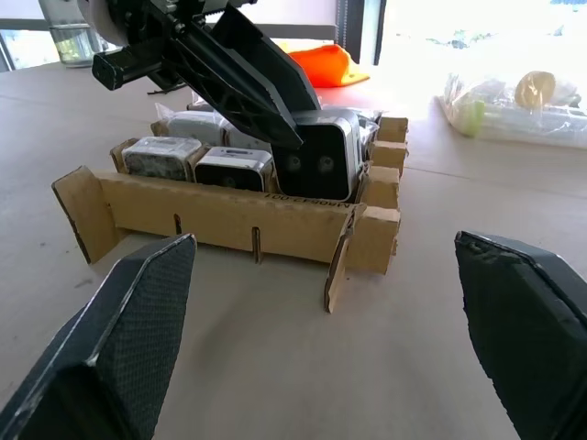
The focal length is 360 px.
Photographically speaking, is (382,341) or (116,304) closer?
(116,304)

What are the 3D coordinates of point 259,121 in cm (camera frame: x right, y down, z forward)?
(-1.4, -4.5, 17.0)

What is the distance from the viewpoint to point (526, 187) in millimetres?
282

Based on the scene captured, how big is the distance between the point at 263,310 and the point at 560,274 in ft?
0.434

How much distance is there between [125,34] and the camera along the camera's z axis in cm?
17.5

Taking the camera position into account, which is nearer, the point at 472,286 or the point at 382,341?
the point at 472,286

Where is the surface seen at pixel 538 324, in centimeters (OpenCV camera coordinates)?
(4.5, 1.9, 6.4)

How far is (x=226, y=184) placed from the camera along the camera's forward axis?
0.201 m

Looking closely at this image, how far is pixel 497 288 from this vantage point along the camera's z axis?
3.05 inches

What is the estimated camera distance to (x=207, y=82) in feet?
0.550

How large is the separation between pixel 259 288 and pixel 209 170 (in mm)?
69

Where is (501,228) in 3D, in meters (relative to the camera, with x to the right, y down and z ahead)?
(0.136, 0.007, 0.231)

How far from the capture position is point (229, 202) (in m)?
0.194

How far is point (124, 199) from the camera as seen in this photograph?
0.208 meters

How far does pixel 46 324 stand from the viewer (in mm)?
172

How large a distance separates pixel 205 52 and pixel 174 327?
5.01 inches

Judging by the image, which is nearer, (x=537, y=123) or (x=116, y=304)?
(x=116, y=304)

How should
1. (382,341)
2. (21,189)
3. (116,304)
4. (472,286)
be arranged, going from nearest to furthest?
(116,304)
(472,286)
(382,341)
(21,189)

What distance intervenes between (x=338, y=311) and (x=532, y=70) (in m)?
0.297

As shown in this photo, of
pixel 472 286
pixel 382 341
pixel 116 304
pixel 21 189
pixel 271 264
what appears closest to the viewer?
pixel 116 304

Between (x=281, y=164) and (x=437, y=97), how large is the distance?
0.414 meters

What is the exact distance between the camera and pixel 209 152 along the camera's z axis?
205 mm

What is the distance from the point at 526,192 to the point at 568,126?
0.309ft
